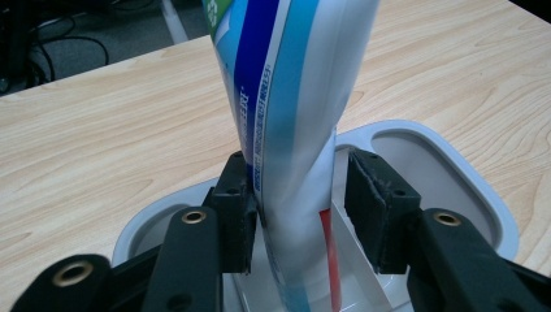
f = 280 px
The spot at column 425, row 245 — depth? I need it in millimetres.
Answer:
64 mm.
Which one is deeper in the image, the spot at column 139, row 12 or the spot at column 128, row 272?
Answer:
The spot at column 139, row 12.
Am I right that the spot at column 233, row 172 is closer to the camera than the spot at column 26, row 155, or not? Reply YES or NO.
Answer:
YES.
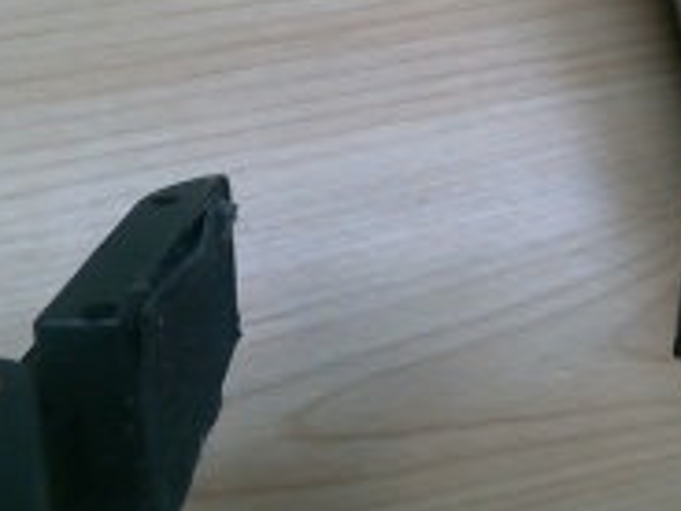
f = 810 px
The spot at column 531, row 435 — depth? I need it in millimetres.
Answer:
137 mm.
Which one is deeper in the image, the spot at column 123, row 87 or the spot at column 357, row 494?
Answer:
The spot at column 123, row 87.
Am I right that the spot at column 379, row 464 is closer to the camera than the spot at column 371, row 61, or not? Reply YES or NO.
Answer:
YES.
